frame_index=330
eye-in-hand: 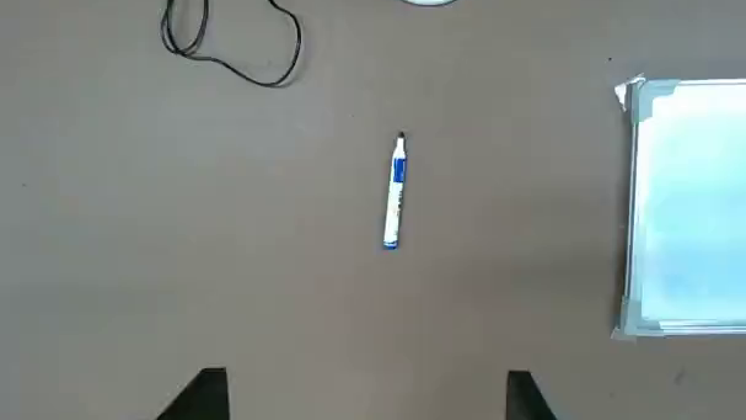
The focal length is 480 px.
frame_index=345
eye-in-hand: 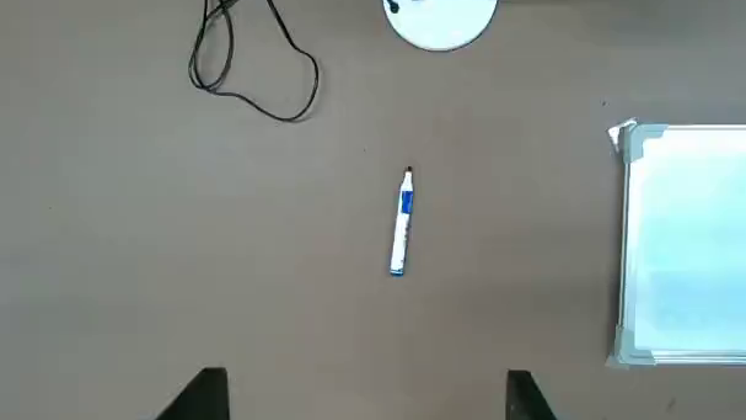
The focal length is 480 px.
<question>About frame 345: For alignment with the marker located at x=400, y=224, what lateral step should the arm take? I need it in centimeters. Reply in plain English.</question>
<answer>I'd say 0.6 centimeters right.</answer>
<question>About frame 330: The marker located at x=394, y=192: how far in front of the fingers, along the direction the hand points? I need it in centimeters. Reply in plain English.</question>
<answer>The marker located at x=394, y=192: 41.1 centimeters.</answer>
